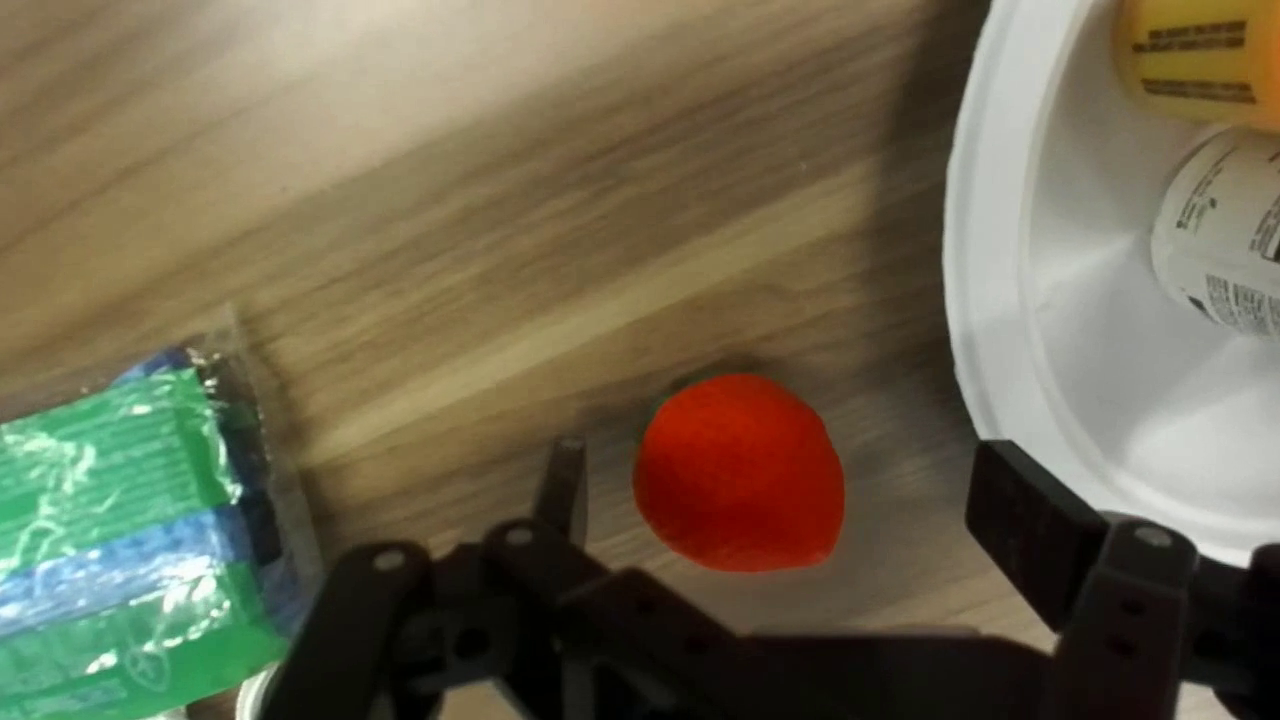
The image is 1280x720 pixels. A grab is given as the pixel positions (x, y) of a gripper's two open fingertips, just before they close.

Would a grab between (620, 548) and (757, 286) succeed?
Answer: Yes

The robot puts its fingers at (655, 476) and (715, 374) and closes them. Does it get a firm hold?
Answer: No

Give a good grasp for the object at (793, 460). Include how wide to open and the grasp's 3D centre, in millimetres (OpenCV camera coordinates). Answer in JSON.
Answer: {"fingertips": [[590, 490], [864, 405]], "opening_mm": 66, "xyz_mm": [19, 19, 170]}

